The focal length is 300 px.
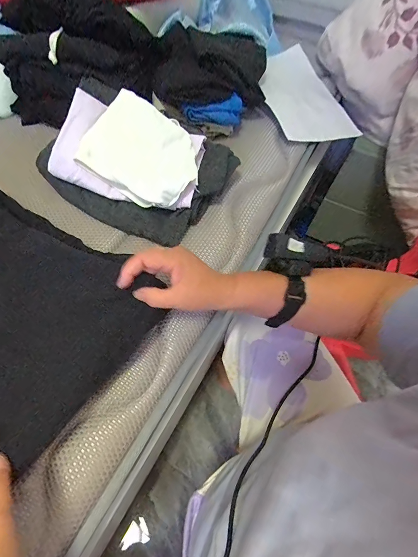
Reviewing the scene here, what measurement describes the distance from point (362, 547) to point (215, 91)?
0.612 metres

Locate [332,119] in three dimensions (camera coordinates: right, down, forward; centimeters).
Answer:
(25.3, -33.0, 68.6)

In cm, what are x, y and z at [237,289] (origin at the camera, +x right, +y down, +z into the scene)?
(3.1, 1.5, 34.5)

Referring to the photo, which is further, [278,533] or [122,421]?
[122,421]

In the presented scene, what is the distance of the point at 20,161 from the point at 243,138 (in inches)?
15.72

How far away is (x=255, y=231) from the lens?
1.717 ft

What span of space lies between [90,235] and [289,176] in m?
0.396

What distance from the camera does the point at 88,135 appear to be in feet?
1.470

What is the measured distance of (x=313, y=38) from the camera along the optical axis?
724mm

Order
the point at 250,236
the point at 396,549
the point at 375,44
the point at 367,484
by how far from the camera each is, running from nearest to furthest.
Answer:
the point at 396,549, the point at 367,484, the point at 250,236, the point at 375,44

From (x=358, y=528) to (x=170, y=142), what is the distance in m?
0.475

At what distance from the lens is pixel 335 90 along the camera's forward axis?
0.728 metres

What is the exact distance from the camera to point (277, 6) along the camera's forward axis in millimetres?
763

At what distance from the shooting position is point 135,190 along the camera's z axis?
1.435ft

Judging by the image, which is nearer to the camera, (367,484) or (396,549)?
(396,549)

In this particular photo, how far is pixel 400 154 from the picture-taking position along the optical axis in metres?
0.631

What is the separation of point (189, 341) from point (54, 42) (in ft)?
1.657

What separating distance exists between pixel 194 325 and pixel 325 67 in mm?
648

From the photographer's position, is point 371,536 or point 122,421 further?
point 122,421

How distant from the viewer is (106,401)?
1.092ft

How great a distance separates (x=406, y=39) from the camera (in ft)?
1.860

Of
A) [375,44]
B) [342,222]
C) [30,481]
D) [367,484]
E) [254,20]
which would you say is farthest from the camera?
[342,222]

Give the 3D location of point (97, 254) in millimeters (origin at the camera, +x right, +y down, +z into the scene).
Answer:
(-159, -31, 417)
